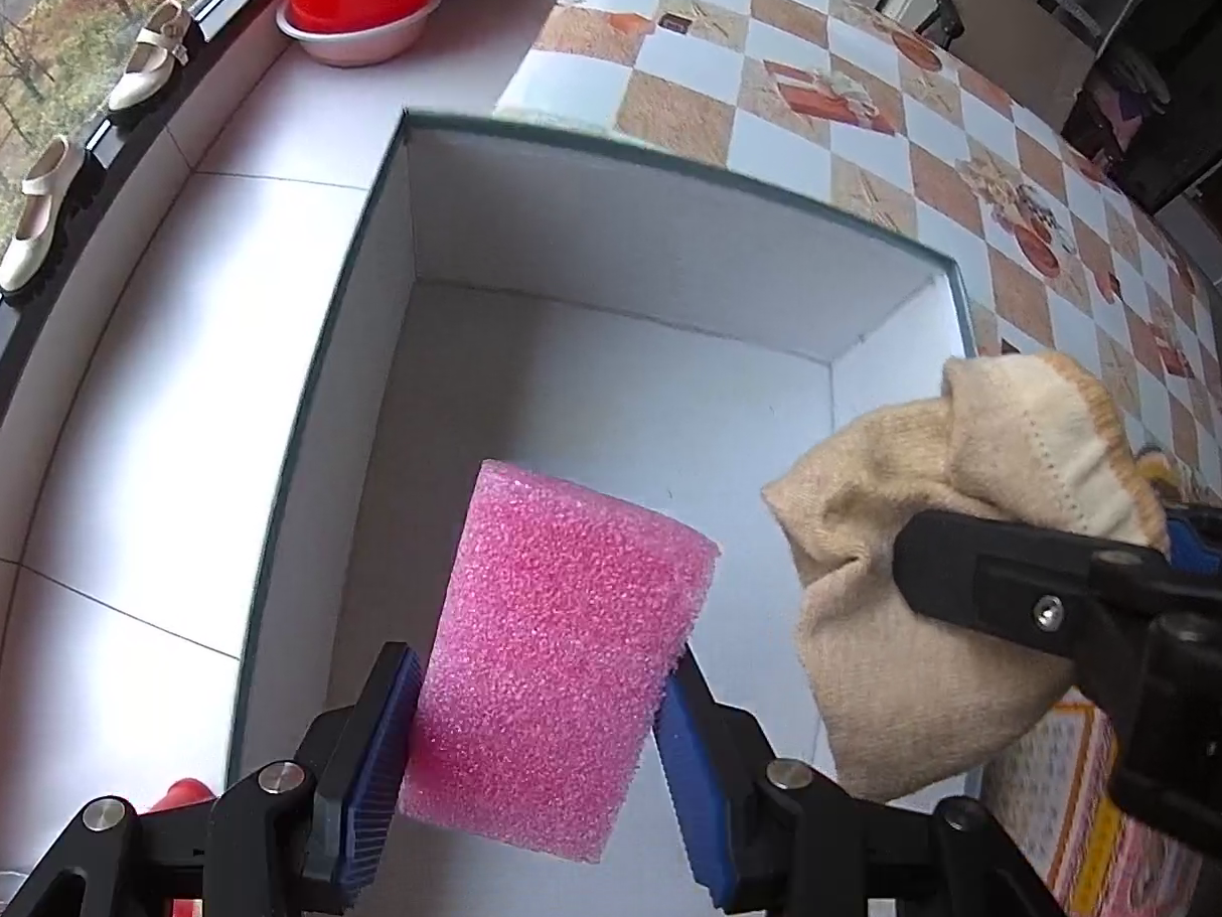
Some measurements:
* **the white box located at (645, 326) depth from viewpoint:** 26 cm
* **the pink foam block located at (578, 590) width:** 4 cm
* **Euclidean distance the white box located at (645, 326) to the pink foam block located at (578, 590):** 19 cm
